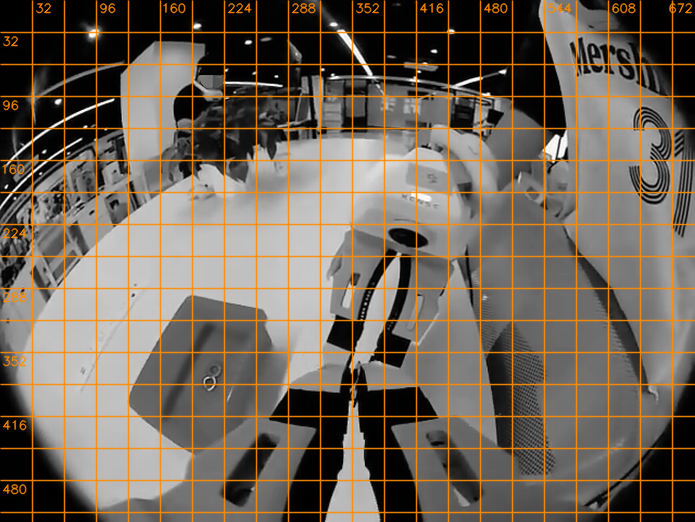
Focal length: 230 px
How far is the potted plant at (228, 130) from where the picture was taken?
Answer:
around 44.9 cm
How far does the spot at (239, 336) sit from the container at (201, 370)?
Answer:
around 6.9 cm
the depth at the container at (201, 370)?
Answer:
around 20.9 cm
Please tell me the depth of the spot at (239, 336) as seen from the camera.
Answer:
around 25.4 cm
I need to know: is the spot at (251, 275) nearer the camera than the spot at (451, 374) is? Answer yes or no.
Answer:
no
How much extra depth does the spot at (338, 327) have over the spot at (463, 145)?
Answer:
around 5.3 cm
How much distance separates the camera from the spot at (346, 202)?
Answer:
around 57.3 cm
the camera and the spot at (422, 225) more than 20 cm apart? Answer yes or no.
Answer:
no
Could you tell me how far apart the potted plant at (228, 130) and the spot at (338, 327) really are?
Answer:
around 56.2 cm
